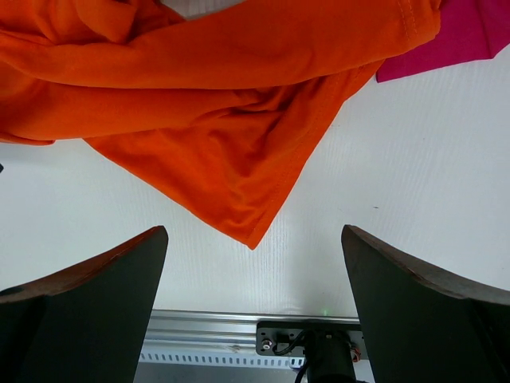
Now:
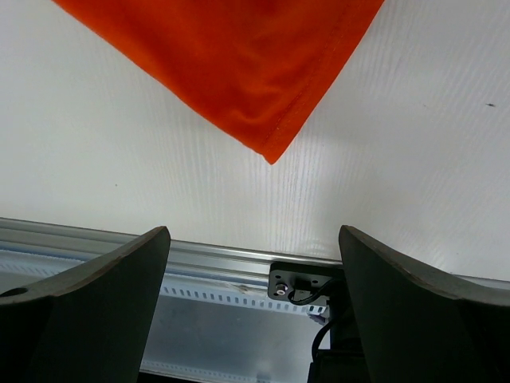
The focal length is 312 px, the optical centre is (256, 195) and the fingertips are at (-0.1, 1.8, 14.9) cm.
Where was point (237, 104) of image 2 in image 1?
[229, 216]
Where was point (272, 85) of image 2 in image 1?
[250, 206]
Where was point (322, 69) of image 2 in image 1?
[278, 194]
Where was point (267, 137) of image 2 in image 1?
[249, 234]
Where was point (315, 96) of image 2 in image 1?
[277, 206]
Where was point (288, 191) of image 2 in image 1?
[265, 266]
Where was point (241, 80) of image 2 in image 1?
[231, 203]
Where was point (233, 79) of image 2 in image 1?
[226, 202]
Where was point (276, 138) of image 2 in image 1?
[254, 234]
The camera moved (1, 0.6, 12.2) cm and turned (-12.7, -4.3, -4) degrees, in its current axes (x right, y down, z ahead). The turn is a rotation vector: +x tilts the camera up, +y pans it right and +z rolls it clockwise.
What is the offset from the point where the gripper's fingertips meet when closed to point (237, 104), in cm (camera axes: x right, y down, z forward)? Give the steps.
In image 1: (229, 216)
Lens distortion: small
With the camera's turn undone = (229, 216) rotated by (12.7, 4.3, 4) degrees = (253, 145)
Shift in y = 145 − 104 = 41 px
Pixels from centre = 145 − 195 = -50 px
Depth = (focal length × move down − pixels from centre × move ahead) / shift = (312 × 0.6 − (-50) × 12.2) / 41 = (187.2 − (-610)) / 41 = 797.2 / 41 = 19.4 cm
Right of the camera = (x − centre x) × depth / focal length = (237 − 256) × 19.4 / 312 = -1.2 cm
Down from the camera = (y − centre y) × depth / focal length = (104 − 195) × 19.4 / 312 = -5.7 cm
From the fingertips = (right, down, depth) − fingertips = (-1.2, -5.7, 19.4) − (-0.1, 1.8, 14.9) = (-1.1, -7.5, 4.5) cm
If I closed now, would that point be between the fingertips? no
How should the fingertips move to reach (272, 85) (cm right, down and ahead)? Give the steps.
In image 1: (250, 206)
Lens distortion: small
With the camera's turn undone = (250, 206) rotated by (12.7, 4.3, 4) degrees = (275, 137)
Shift in y = 137 − 85 = 52 px
Pixels from centre = 137 − 195 = -58 px
Depth = (focal length × move down − pixels from centre × move ahead) / shift = (312 × 0.6 − (-58) × 12.2) / 52 = (187.2 − (-707.6)) / 52 = 894.8 / 52 = 17.2 cm
Right of the camera = (x − centre x) × depth / focal length = (272 − 256) × 17.2 / 312 = 0.9 cm
Down from the camera = (y − centre y) × depth / focal length = (85 − 195) × 17.2 / 312 = -6.1 cm
From the fingertips = (right, down, depth) − fingertips = (0.9, -6.1, 17.2) − (-0.1, 1.8, 14.9) = (1.0, -7.9, 2.3) cm
If I closed now, would that point be between the fingertips? no
